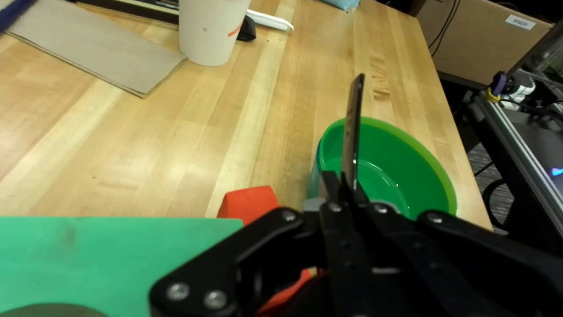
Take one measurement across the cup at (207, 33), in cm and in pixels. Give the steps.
Real size ≈ 6.3 cm
Edges: (179, 33), (238, 33)
Apparent size = 238 - 179 = 59 px
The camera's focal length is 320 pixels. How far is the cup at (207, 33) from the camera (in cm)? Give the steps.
Distance from the camera = focal length * real size / apparent size = 320 * 6.3 / 59 = 34.2 cm
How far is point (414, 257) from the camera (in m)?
0.091
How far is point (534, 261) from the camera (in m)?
0.097
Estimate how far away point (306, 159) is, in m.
0.326
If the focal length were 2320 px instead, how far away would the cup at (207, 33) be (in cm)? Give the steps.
Distance from the camera = focal length * real size / apparent size = 2320 * 6.3 / 59 = 247.7 cm
